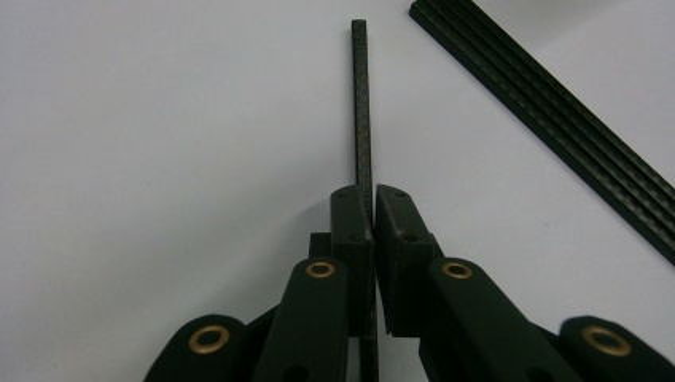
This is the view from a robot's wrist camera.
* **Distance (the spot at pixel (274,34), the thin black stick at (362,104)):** 4.9 cm
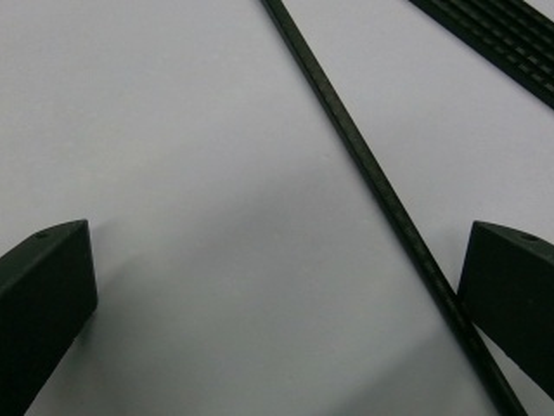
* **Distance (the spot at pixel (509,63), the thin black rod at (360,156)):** 6.3 cm
